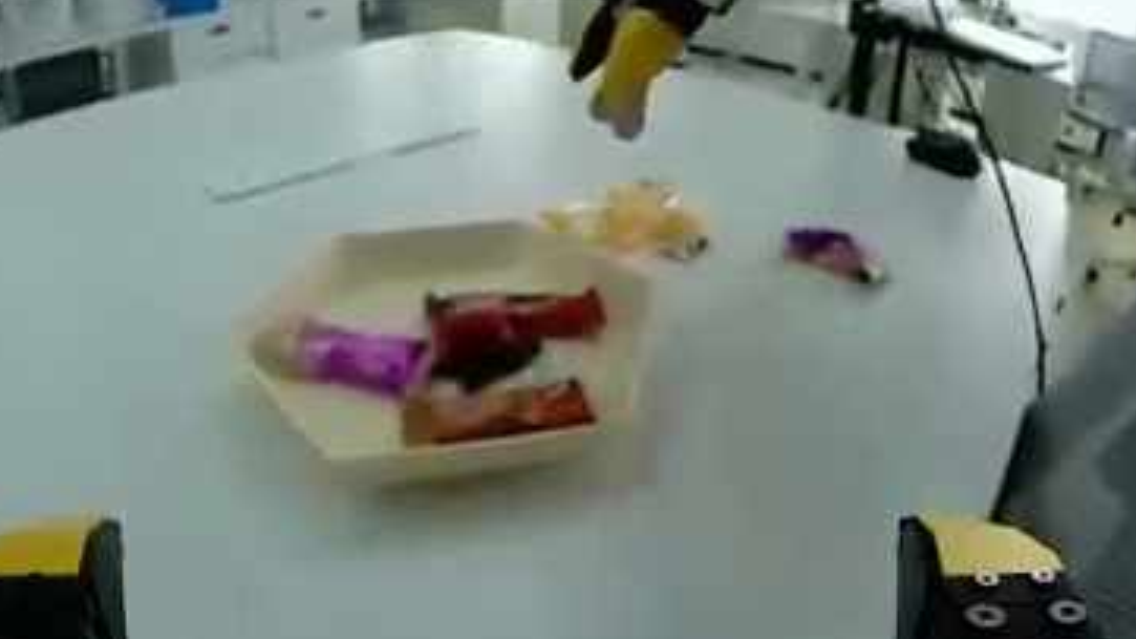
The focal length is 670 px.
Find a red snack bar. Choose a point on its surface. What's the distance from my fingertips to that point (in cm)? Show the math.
Where the fingertips would meet: at (491, 498), depth: about 12.4 cm
Red snack bar: at (442, 420), depth: about 27.9 cm
Ahead = object depth - fingertip depth = 27.9 - 12.4 = 15.5 cm
Right of the fingertips: about -2.4 cm
Down from the fingertips: about 2.6 cm
Distance = sqrt(ahead^2 + right^2 + down^2) = sqrt(15.5^2 + (-2.4)^2 + 2.6^2) = 15.9 cm
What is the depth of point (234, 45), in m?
2.26
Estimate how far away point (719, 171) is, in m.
0.60
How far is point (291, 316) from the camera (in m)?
0.35
